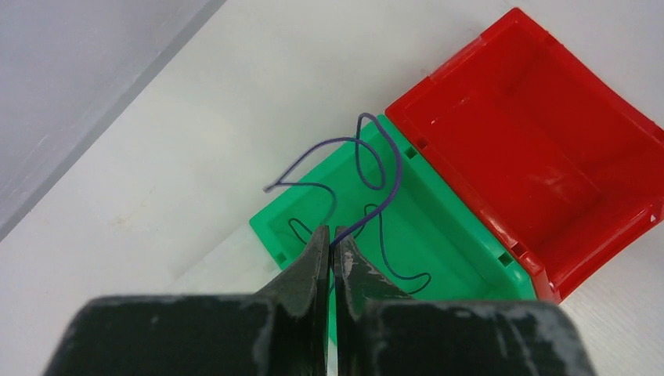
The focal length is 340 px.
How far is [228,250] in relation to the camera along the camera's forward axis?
1.001 ft

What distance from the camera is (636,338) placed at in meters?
0.256

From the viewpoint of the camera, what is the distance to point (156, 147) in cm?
34.4

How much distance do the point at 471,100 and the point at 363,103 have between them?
0.097 m

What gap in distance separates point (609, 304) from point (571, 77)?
179mm

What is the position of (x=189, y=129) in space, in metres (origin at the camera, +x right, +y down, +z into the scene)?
(-0.150, -0.060, 0.342)

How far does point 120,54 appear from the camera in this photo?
1.123 ft

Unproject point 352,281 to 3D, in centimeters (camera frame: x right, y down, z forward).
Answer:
(0.4, 2.3, 8.4)

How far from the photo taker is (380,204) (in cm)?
29.7

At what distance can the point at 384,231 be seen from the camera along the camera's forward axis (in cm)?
29.4

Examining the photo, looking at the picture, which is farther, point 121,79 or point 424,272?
point 121,79

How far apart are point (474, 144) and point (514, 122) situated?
0.039 m

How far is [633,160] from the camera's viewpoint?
0.226 metres

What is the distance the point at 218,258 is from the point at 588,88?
31.2cm

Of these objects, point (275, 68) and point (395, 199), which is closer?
point (395, 199)

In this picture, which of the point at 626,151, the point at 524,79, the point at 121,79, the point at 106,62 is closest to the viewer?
the point at 626,151

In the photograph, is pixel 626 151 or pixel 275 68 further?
pixel 275 68

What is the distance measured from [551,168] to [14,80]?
0.465m

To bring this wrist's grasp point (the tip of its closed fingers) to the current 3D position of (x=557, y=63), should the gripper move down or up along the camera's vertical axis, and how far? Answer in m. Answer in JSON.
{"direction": "up", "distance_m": 0.103}

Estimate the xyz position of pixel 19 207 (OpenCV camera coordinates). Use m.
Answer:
(-0.338, 0.019, 0.356)

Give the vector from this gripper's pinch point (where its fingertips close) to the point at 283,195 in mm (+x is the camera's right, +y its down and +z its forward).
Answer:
(-35, -14, 83)

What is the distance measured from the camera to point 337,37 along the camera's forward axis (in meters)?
0.336

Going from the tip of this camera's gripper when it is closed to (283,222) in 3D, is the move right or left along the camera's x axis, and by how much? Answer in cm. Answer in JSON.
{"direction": "left", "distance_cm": 3.6}

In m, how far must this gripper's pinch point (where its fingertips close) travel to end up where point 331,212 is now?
0.139

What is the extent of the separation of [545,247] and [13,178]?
0.506 metres

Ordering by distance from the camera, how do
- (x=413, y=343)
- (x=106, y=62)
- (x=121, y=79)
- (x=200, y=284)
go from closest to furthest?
(x=413, y=343), (x=200, y=284), (x=106, y=62), (x=121, y=79)

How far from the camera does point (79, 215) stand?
1.128 feet
